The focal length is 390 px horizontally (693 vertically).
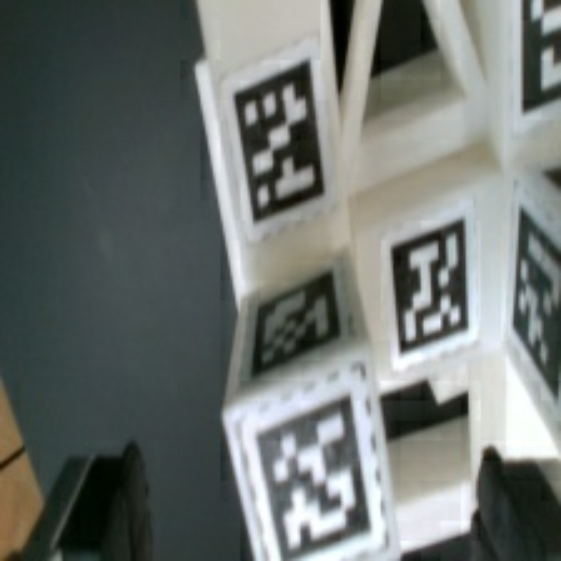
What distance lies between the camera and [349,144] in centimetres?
11.2

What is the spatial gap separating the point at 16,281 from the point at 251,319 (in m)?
0.187

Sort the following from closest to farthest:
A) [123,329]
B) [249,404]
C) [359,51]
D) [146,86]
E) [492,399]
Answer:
[249,404] → [359,51] → [492,399] → [146,86] → [123,329]

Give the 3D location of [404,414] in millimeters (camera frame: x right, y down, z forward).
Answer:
(73, 47, 240)

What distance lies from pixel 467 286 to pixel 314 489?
0.194 ft

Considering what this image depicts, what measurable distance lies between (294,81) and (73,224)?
6.42 inches

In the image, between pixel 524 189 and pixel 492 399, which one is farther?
pixel 492 399

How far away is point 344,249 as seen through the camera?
0.345 feet

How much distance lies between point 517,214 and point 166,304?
0.177 meters

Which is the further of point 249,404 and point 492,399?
point 492,399

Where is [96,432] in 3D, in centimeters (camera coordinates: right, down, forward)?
(-11.7, 5.4, 24.6)

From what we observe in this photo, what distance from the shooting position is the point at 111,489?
0.243 ft

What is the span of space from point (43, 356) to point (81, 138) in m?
0.082

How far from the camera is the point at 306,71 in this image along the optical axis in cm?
9.9

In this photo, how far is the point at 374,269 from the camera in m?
0.112

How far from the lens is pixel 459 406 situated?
0.240m

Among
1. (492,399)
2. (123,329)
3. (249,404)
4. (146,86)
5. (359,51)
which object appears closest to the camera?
(249,404)

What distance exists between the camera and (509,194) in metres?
0.106

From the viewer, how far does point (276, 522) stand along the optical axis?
86mm

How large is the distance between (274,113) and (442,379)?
0.458 ft

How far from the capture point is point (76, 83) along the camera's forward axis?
19.6cm

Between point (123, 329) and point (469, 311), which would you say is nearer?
point (469, 311)

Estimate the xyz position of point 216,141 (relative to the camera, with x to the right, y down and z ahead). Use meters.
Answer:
(-0.029, -0.033, 0.171)
